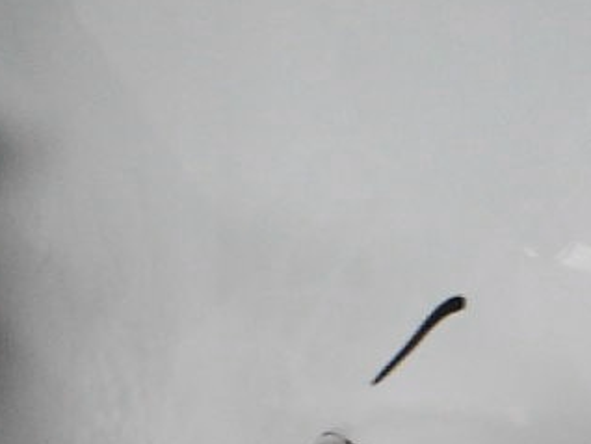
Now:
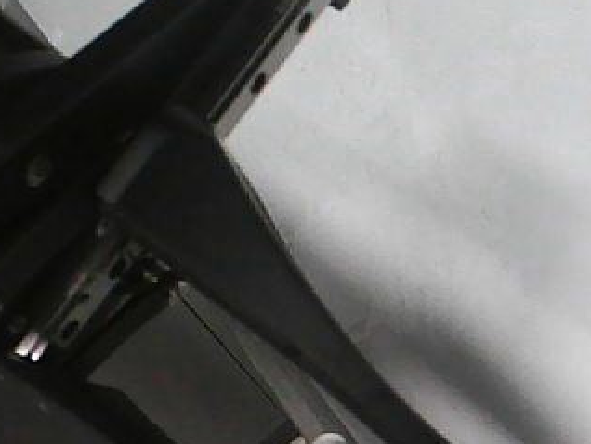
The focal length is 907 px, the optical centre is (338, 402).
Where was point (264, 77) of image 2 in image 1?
moved
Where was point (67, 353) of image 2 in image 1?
moved
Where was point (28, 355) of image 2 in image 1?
out of view
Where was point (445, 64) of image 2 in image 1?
[82, 194]
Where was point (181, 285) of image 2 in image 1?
moved
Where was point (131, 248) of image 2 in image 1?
out of view
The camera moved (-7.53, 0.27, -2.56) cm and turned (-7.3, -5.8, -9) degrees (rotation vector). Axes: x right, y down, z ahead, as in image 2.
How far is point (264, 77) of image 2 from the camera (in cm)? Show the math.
Same point in image 1: it moved, so can't triangulate
Depth ≈ 18.7 cm
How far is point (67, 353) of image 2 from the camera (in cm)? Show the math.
Same point in image 1: it moved, so can't triangulate
Depth ≈ 19.7 cm
